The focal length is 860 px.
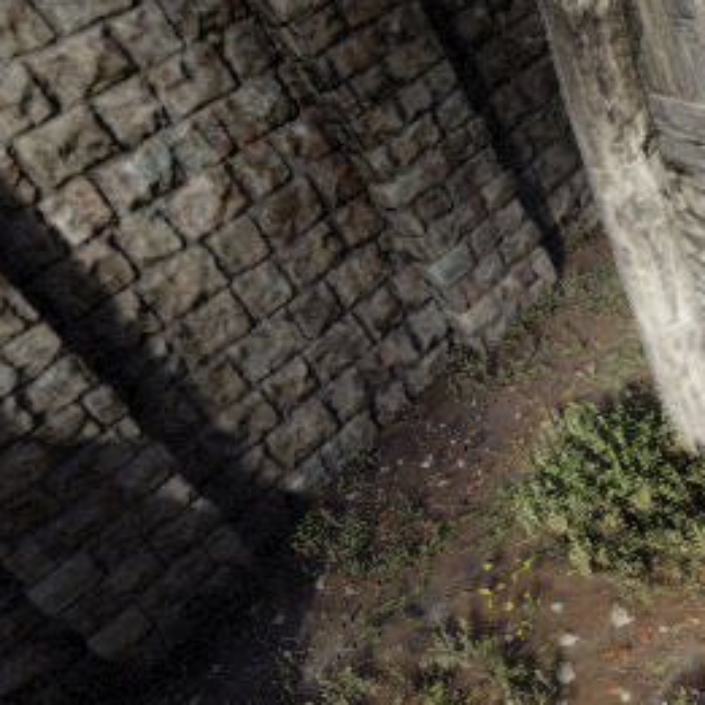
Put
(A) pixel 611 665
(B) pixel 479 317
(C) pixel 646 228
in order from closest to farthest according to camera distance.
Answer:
(C) pixel 646 228 < (A) pixel 611 665 < (B) pixel 479 317

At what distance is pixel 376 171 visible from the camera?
8.25 meters

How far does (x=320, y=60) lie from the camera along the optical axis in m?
7.70

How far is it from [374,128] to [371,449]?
3.23 m

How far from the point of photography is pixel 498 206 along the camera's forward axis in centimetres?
896

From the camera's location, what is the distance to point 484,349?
30.5 feet

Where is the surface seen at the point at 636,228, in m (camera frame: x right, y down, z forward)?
(1.72, -0.75, 5.01)

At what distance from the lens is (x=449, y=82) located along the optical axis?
8397 mm

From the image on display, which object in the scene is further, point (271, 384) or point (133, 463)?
point (271, 384)

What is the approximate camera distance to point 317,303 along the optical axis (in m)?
8.63

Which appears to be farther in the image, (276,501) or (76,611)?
(276,501)

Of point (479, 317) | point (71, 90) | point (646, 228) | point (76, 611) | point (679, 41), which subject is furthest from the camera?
point (479, 317)

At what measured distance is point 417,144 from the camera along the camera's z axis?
836 cm

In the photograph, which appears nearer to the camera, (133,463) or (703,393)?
(703,393)

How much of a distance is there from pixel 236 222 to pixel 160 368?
1.40 meters

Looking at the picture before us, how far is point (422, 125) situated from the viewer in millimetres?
8341

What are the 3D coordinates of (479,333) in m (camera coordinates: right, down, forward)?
(1.37, -0.21, 9.16)

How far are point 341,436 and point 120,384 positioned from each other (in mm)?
2217

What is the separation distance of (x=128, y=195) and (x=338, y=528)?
344 cm

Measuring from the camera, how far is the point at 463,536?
7296 millimetres

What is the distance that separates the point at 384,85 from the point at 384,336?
8.37ft

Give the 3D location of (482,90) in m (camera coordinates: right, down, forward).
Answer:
(1.40, -2.85, 9.09)

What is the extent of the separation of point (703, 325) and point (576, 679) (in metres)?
2.40
